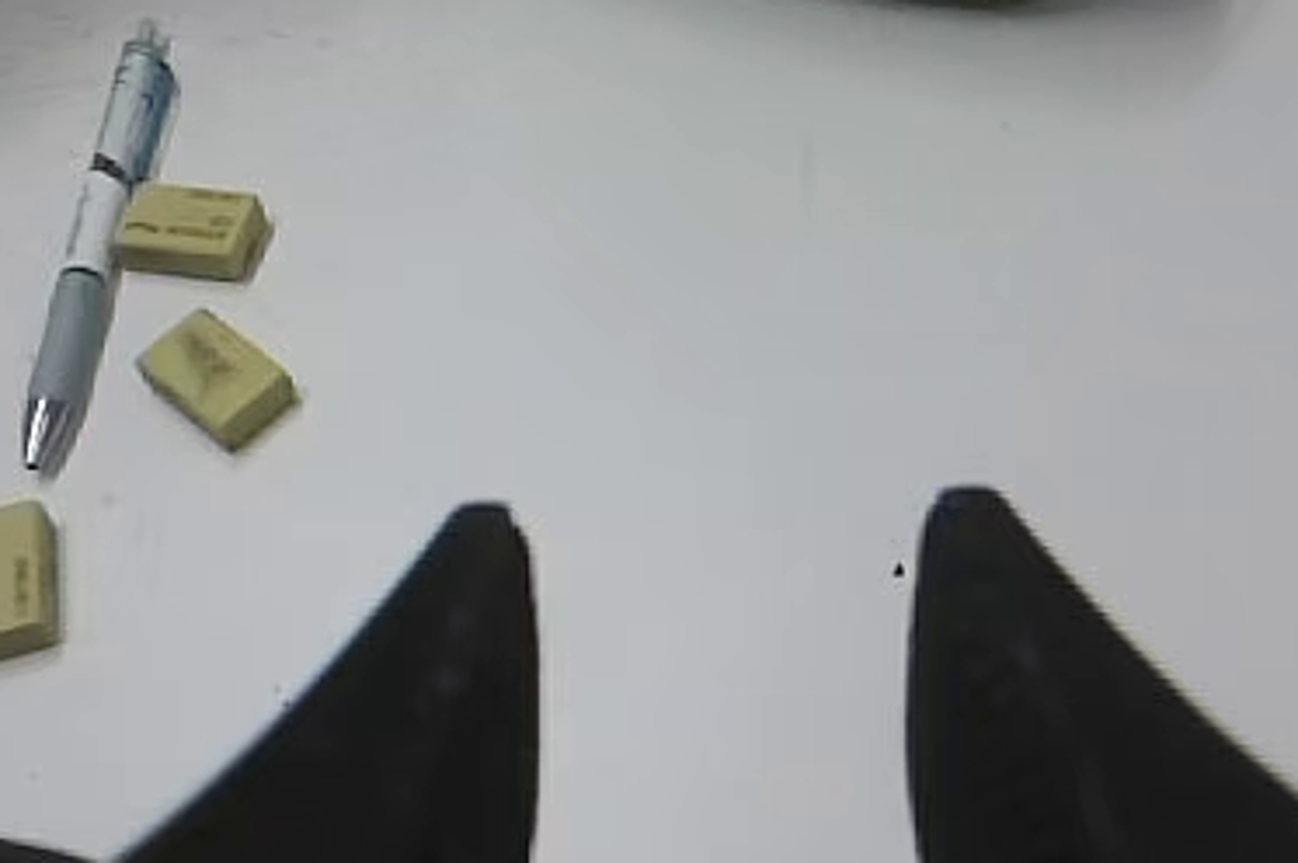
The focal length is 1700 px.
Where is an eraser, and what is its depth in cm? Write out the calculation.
Location: (207, 370)
Opposite edges: (165, 334), (270, 421)
Apparent size = sqrt((270 - 165)^2 + (421 - 334)^2) = 136 px
True size: about 3.3 cm
Depth = focal length * true size / apparent size = 1700 * 3.3 / 136 = 41.2 cm
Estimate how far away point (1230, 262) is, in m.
0.417
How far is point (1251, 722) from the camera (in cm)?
34.6
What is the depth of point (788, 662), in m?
0.358
